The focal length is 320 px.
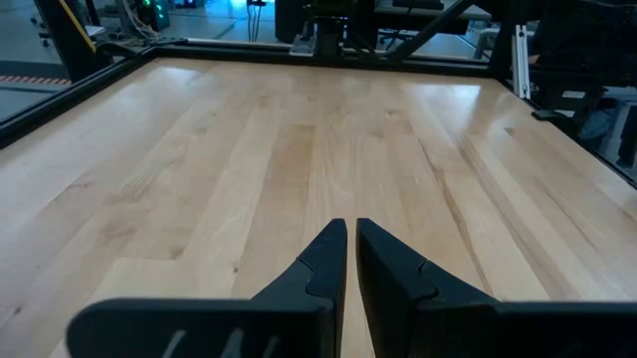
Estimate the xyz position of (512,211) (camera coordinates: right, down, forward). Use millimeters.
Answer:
(190, 29, 318)

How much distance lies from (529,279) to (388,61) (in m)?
0.577

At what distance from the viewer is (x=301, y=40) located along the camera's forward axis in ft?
2.463

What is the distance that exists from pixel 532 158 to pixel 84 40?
1.489 metres

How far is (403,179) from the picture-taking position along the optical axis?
0.354m

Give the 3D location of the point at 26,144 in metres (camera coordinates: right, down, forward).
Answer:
(-0.342, -0.044, 0.371)

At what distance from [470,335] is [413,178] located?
328 mm

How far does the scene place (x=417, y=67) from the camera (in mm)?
710

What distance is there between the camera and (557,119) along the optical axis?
1.749 ft

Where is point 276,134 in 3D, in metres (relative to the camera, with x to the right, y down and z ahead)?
(-0.059, -0.063, 0.425)

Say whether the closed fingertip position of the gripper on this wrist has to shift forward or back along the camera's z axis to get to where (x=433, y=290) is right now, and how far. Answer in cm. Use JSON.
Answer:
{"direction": "back", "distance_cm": 4.9}

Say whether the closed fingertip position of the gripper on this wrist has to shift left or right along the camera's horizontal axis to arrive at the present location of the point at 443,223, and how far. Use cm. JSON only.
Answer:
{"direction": "right", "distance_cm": 10.3}

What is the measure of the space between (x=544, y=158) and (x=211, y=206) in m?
0.413

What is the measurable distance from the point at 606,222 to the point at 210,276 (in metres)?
0.373

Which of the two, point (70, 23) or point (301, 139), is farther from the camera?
point (70, 23)

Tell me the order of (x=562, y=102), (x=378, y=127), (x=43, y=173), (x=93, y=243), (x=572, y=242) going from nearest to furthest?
(x=93, y=243), (x=572, y=242), (x=43, y=173), (x=378, y=127), (x=562, y=102)

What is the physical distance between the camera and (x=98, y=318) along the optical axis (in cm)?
3.5

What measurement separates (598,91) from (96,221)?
0.953m

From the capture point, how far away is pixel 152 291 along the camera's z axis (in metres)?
0.222

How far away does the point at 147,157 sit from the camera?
36.1 cm

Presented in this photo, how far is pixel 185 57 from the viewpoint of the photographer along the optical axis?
0.710 m

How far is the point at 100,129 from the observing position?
0.413 metres

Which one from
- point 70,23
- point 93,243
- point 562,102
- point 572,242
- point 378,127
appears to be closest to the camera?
point 93,243

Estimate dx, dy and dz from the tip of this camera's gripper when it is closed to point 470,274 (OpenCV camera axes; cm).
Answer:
(10.6, 5.3, 14.1)

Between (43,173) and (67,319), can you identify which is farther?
(43,173)

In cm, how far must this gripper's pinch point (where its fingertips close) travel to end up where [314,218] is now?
18.6
